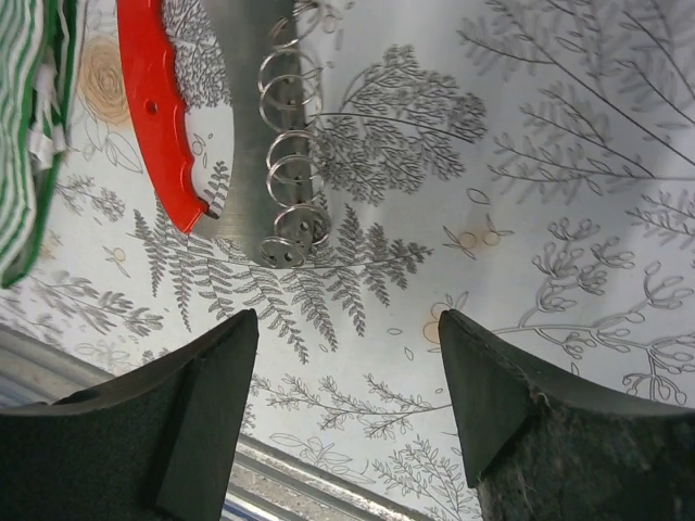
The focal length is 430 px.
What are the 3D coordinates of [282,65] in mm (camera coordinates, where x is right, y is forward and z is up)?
(-27, 169, 80)

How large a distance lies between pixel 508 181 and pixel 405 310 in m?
0.069

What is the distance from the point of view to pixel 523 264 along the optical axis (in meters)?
0.162

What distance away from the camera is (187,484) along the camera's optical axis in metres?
0.087

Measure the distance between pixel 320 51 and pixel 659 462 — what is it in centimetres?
16.2

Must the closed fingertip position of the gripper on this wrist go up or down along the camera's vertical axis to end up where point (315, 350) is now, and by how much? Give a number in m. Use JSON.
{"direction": "down", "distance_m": 0.023}

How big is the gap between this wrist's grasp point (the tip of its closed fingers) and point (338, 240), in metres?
0.048

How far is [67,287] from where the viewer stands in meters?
0.264

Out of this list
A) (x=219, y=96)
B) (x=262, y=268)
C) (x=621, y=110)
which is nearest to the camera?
(x=621, y=110)

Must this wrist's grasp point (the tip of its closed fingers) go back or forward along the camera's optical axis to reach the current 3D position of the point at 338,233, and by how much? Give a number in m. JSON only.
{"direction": "forward", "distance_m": 0.037}

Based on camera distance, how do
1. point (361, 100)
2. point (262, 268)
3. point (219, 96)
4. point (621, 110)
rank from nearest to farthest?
point (621, 110) → point (361, 100) → point (219, 96) → point (262, 268)

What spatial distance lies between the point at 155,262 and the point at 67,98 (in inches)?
3.63

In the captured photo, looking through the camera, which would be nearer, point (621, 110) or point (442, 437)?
point (621, 110)

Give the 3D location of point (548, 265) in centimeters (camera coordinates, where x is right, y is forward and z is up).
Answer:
(7.4, 15.9, 0.0)

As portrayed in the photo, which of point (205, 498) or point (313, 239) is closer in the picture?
point (205, 498)

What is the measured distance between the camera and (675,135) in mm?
132

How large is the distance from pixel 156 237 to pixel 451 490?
0.199 meters

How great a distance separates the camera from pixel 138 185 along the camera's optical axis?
217 millimetres

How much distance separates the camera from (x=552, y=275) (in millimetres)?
160

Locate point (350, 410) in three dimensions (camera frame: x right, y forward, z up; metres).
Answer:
(-0.001, 0.216, -0.074)

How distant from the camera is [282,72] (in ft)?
0.556

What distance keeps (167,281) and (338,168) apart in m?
0.121

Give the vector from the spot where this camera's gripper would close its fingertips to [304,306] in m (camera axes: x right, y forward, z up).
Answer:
(-0.022, 0.056, -0.001)

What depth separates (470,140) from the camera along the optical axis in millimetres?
154

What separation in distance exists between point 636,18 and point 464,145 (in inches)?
2.42

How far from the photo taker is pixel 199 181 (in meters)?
0.203

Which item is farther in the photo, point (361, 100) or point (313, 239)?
point (313, 239)
